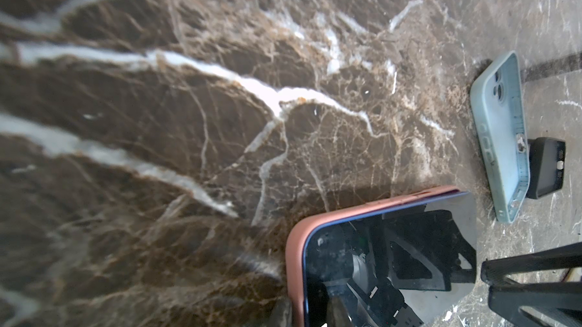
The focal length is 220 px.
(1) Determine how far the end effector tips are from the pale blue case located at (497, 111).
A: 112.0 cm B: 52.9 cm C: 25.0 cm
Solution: C
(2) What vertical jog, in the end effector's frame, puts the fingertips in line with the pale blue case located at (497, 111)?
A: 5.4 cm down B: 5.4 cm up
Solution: B
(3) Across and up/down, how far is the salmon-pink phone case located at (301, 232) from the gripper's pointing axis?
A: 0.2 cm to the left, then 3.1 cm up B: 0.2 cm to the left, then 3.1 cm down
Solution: A
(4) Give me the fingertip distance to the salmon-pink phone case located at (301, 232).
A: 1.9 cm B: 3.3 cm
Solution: B
